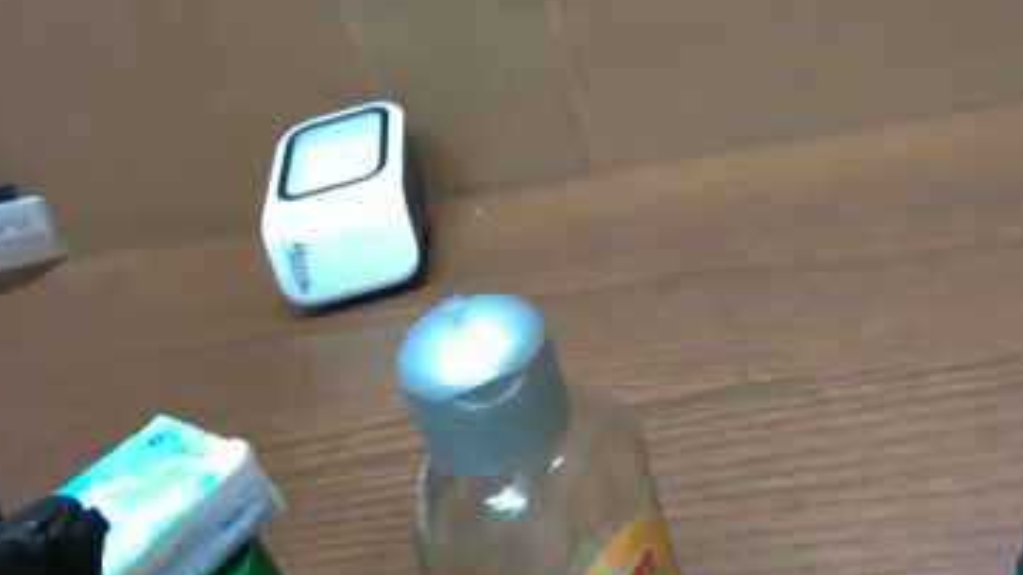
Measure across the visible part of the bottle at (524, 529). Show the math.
Physical size: about 5.2 cm
Edges: (421, 560), (651, 491)
Size in pixels = sqrt((651 - 421)^2 + (560 - 491)^2) = 240 px
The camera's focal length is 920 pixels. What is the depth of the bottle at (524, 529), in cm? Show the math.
Depth = focal length * physical size / size in pixels = 920 * 5.2 / 240 = 19.9 cm
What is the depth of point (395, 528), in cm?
38.0
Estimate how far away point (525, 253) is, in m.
0.569
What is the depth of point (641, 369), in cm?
43.1
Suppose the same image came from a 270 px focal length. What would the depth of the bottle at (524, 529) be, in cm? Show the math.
Depth = focal length * physical size / size in pixels = 270 * 5.2 / 240 = 5.8 cm
